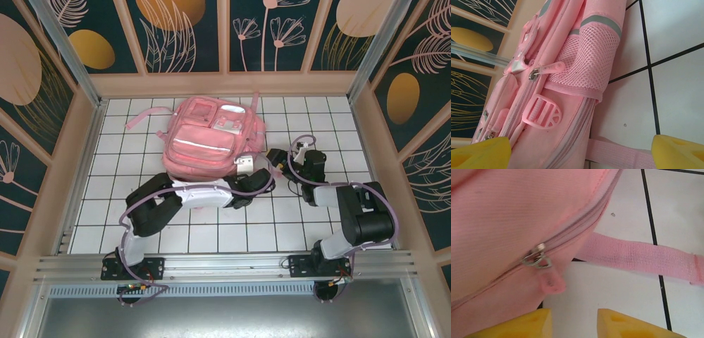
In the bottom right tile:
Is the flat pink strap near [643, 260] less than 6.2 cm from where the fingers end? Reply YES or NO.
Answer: NO
